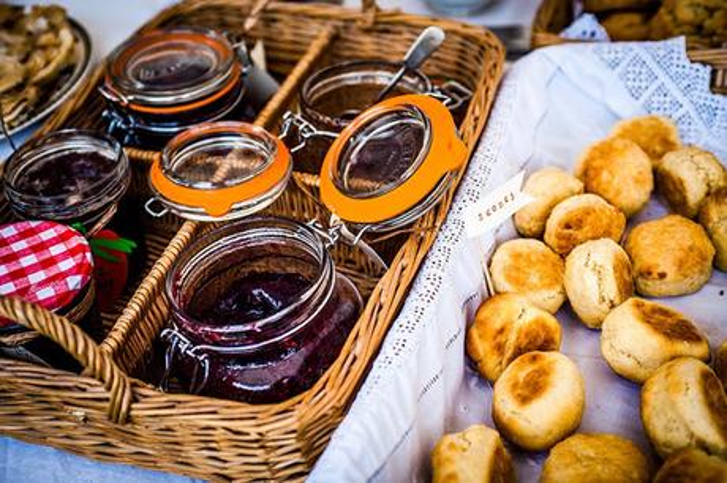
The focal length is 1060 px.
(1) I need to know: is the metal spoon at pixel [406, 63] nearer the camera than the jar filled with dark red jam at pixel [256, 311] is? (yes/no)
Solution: no
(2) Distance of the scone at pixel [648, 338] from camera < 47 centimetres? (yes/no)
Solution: no
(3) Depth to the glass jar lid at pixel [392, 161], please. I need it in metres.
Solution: about 0.657 metres
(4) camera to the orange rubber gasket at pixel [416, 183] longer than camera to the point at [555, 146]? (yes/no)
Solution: no
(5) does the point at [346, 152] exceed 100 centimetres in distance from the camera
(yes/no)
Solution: no
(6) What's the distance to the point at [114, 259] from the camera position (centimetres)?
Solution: about 68.2 centimetres
